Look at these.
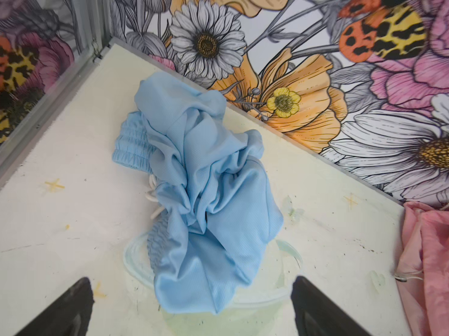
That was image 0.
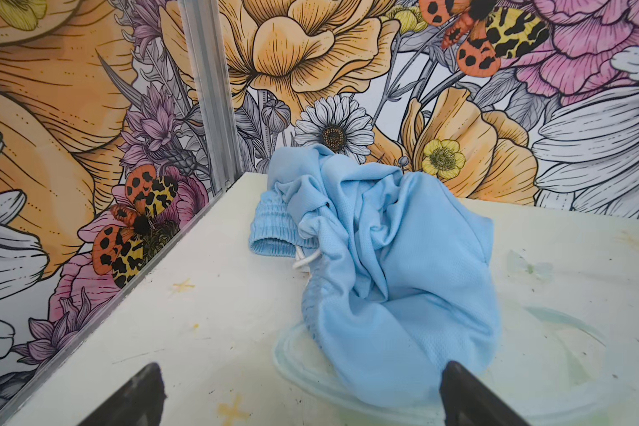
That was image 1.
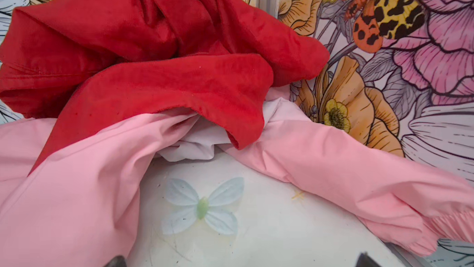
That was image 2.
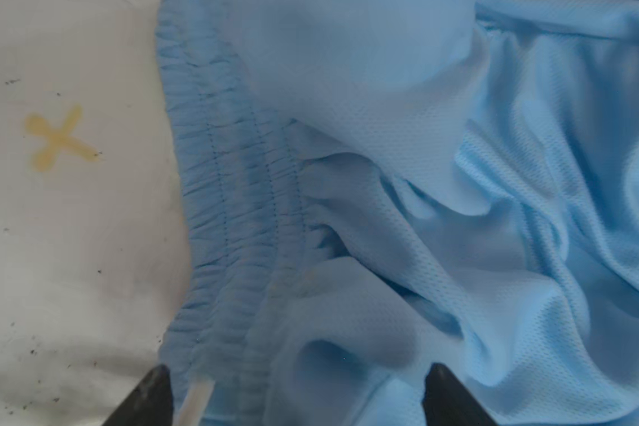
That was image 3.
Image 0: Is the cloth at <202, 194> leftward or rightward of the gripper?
Right.
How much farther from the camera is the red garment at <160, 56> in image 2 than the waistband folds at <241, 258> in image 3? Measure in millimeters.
148 millimeters.
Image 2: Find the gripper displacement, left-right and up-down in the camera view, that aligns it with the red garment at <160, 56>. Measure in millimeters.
Left 96 millimeters, then up 42 millimeters.
